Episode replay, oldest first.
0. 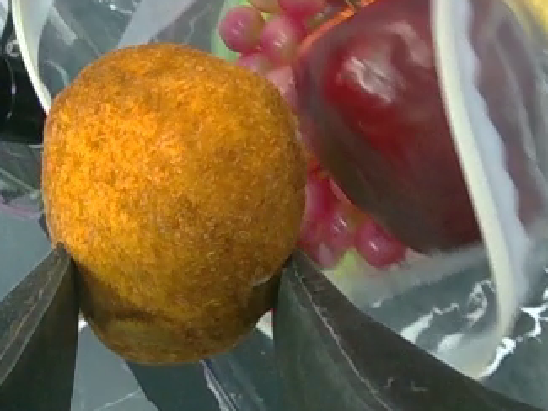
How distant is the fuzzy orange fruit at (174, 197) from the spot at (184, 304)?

Somewhere around 0.018 m.

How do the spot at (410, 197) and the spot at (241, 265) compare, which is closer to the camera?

The spot at (241, 265) is closer to the camera.

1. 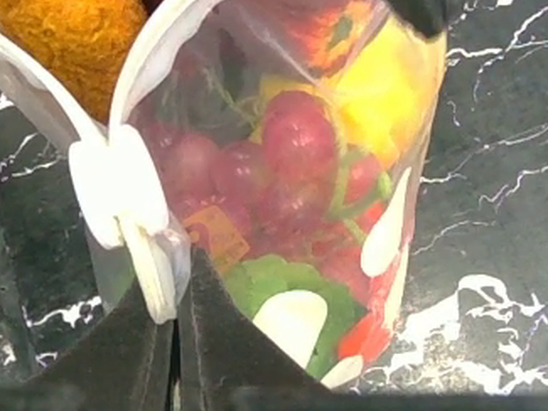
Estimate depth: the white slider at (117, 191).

The camera is 0.103 m from the white slider at (117, 191).

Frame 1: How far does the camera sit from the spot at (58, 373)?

0.082 m.

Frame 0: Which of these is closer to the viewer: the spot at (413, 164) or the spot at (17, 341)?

It's the spot at (17, 341).

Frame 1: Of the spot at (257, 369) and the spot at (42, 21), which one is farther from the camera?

The spot at (42, 21) is further.

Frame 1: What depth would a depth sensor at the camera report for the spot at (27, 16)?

The camera is 0.180 m from the spot at (27, 16).

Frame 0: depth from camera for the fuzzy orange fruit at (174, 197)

Maybe 0.112 m.

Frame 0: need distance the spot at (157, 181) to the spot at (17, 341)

Close to 0.033 m.

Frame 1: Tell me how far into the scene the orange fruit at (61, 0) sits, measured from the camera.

The depth is 0.180 m.

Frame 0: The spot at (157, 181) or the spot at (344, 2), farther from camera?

The spot at (344, 2), it's more distant.

